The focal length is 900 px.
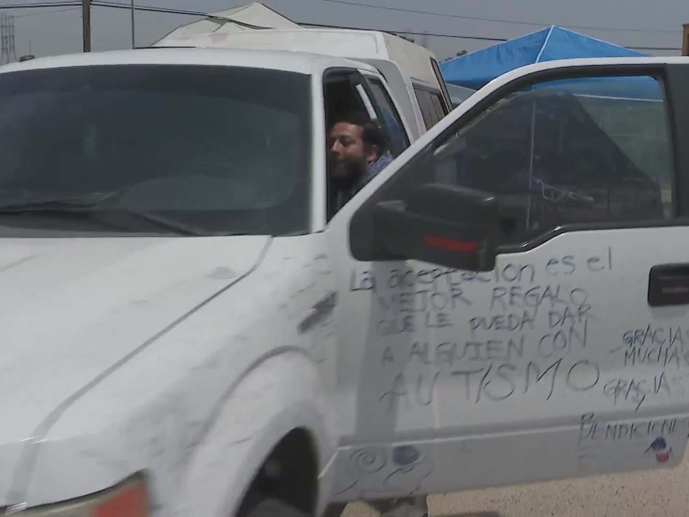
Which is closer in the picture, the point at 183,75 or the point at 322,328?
the point at 322,328

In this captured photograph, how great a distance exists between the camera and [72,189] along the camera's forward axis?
2.53m

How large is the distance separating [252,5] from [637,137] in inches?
262

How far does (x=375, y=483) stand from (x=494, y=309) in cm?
61

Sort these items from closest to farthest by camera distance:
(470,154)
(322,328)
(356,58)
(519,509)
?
1. (322,328)
2. (470,154)
3. (519,509)
4. (356,58)

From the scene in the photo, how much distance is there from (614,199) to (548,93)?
39 centimetres

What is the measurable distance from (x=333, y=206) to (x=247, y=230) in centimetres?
40

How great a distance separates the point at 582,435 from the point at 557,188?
2.52ft

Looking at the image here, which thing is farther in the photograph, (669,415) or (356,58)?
(356,58)

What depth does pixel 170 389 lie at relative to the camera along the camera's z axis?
1661mm

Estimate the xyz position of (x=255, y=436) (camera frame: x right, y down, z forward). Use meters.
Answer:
(-0.19, 0.37, 1.88)

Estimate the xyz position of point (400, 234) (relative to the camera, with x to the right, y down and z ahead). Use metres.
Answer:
(0.14, -0.06, 2.32)

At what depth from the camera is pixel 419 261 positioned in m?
2.36

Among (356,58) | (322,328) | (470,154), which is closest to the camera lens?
(322,328)

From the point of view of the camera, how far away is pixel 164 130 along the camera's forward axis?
2720mm

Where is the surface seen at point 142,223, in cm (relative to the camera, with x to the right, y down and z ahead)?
(-54, -9, 237)

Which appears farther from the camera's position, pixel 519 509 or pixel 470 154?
pixel 519 509

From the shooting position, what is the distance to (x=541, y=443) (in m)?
2.76

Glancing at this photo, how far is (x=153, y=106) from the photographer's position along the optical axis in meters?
2.80

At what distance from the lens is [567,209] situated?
278 cm

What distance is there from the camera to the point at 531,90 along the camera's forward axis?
2799 mm

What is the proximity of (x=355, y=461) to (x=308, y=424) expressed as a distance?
0.39m

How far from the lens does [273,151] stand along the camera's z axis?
2649mm
